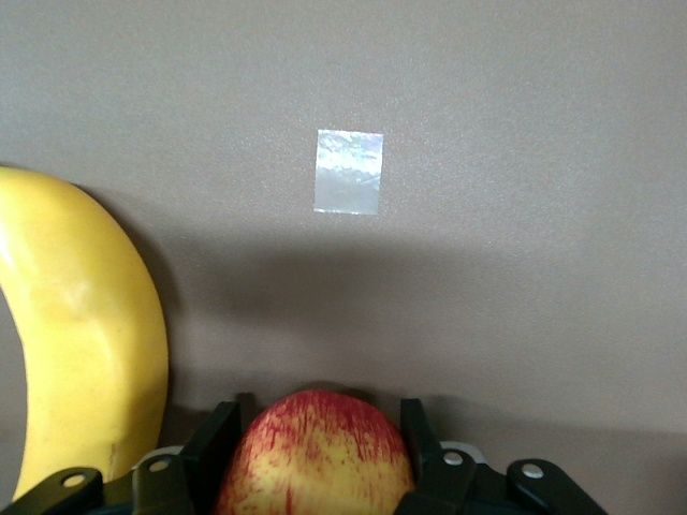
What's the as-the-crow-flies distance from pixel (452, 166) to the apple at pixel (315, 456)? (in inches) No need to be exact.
4 inches.
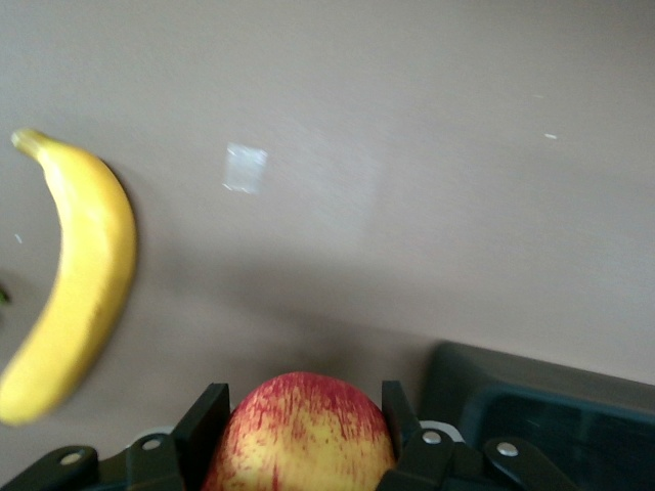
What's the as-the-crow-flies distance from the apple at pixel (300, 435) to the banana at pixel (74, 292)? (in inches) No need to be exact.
8 inches.
